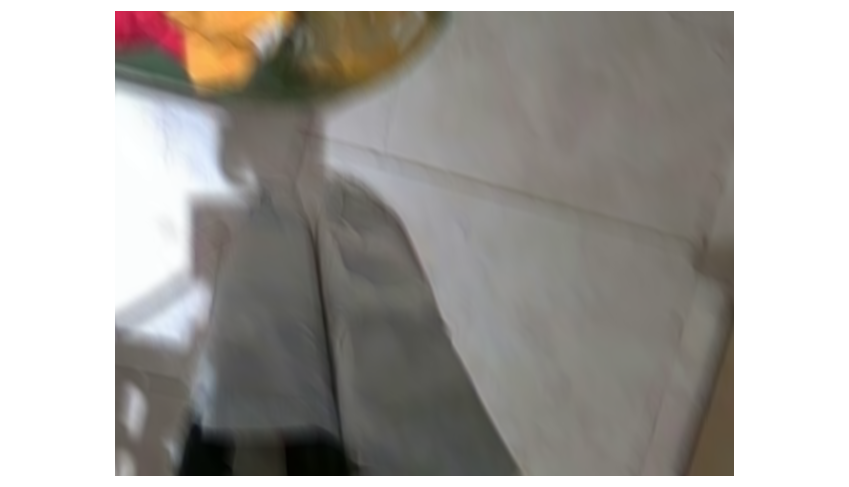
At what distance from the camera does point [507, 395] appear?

Approx. 0.705m.

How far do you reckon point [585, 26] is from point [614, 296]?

Approx. 0.212m.

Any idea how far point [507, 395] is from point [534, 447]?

Approx. 0.050m.

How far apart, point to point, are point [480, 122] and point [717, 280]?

Approx. 0.234m.

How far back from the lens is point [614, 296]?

Approx. 0.726m.

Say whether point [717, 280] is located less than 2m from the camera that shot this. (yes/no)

Yes.

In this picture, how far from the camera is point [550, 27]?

Approx. 0.688m.

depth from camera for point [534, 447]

Approx. 0.717m.

